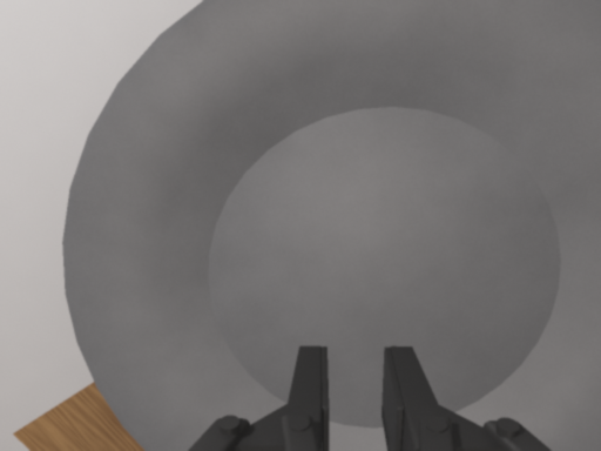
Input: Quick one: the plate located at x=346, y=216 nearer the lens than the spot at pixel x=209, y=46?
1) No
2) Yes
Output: 1
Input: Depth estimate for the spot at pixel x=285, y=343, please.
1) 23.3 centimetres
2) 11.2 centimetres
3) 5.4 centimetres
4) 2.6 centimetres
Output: 1
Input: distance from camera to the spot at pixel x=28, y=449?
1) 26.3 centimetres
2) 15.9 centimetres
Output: 1
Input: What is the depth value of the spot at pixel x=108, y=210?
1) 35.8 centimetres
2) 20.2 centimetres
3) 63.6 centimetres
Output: 2
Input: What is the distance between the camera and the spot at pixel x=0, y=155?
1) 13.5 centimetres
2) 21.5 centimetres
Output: 2
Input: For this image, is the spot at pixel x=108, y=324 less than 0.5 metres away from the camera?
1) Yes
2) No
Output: 1
